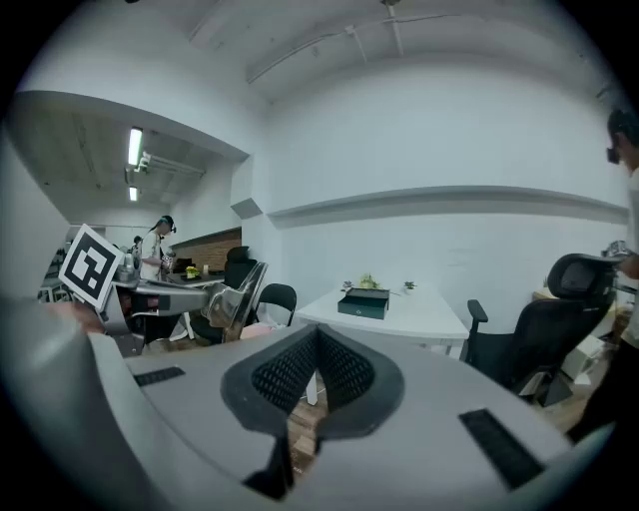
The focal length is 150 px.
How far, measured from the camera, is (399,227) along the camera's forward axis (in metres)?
1.036

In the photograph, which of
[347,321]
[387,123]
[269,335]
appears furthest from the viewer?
[387,123]

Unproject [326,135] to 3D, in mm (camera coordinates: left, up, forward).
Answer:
(-52, 1029, 1124)

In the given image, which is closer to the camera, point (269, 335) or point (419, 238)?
point (269, 335)

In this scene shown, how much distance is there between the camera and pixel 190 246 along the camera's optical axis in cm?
294.9

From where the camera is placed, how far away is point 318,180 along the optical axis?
3.860ft

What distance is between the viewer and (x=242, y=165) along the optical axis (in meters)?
1.420

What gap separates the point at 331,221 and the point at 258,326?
109.5cm

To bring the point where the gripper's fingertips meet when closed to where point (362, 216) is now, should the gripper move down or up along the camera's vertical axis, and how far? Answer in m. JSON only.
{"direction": "up", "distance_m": 0.347}

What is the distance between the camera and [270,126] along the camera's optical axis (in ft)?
4.831

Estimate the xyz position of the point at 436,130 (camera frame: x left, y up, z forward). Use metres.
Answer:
(-0.807, 0.856, 0.719)

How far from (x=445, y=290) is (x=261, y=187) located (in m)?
1.845

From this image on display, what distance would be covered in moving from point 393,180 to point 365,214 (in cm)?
33.8

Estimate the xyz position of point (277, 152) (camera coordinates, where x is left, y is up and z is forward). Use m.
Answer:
(0.468, 1.072, 1.401)

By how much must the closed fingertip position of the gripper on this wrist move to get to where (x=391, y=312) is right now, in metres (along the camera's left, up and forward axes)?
(-0.364, -0.250, 0.584)

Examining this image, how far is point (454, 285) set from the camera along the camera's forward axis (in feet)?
2.803

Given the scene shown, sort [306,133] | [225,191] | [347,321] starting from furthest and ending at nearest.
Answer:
[225,191]
[306,133]
[347,321]

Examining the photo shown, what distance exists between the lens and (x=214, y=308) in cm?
18.0

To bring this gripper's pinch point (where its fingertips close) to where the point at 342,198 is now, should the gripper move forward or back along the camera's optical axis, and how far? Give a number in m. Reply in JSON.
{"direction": "forward", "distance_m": 0.984}

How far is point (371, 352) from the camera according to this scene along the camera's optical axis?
0.068 metres

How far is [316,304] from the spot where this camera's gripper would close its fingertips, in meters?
0.808

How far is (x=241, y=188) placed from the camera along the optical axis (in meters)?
1.401

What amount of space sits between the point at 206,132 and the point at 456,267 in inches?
92.09

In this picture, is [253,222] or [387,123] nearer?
[387,123]

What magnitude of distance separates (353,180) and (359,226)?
0.358 meters

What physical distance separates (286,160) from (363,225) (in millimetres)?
994

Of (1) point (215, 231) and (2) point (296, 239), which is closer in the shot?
(2) point (296, 239)
